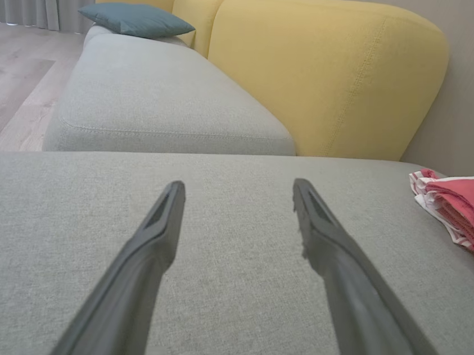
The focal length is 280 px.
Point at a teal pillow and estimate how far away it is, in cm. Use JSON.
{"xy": [136, 19], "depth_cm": 144.3}
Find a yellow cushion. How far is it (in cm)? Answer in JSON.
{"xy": [338, 62], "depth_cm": 64.2}
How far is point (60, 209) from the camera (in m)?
0.26
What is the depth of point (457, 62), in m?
0.69
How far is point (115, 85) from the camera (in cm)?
65.1
